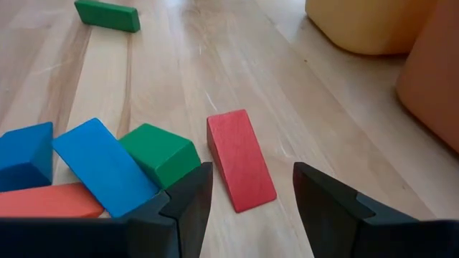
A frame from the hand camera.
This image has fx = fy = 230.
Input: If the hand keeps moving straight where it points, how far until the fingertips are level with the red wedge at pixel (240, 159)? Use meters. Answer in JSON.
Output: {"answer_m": 0.040}
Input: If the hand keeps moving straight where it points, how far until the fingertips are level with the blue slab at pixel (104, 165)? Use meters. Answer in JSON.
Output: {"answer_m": 0.028}
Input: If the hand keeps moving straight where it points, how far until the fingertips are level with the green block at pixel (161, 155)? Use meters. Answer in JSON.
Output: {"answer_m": 0.032}
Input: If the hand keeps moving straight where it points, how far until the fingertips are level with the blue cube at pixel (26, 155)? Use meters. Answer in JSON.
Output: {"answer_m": 0.025}
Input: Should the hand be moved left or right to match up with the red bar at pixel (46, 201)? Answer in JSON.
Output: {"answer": "left"}
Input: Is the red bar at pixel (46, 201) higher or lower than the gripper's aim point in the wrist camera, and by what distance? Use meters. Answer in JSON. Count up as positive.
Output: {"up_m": -0.021}
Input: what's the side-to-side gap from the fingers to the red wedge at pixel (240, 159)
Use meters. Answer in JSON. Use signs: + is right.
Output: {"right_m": -0.005}
